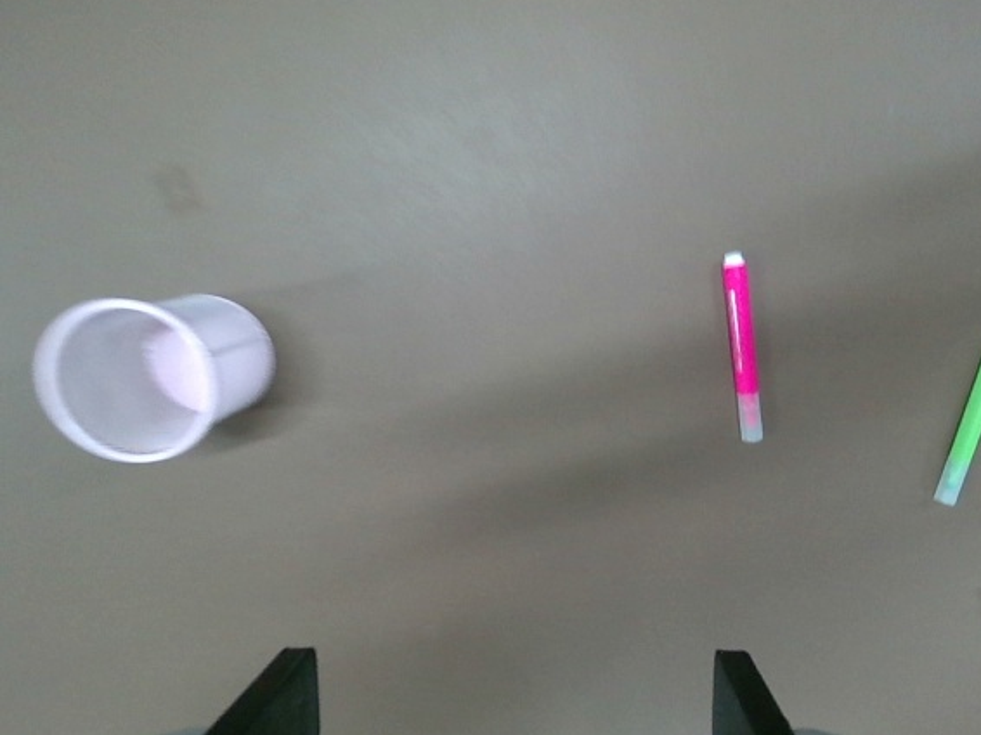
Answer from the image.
the pink cup distance from viewpoint - 410 mm
tool-frame up/down offset to the pink cup - 60 mm up
sideways offset of the pink cup from fingertips - 255 mm left
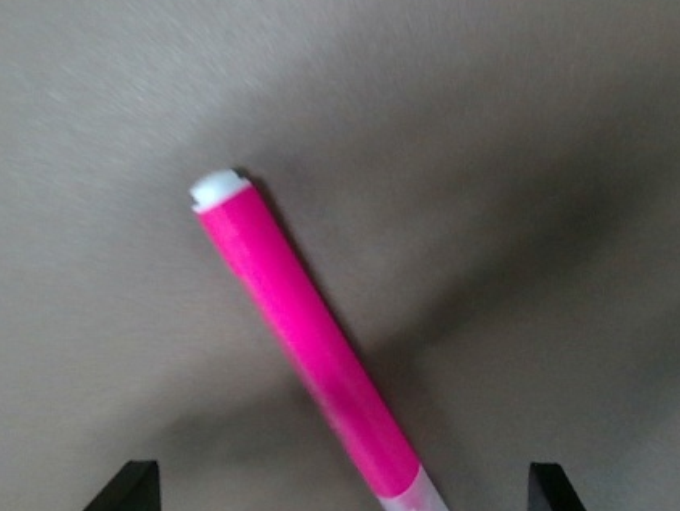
the pink marker at (323,369) distance from viewpoint - 158 mm
tool-frame up/down offset to the pink marker at (323,369) - 30 mm up
sideways offset of the pink marker at (323,369) from fingertips - 5 mm left
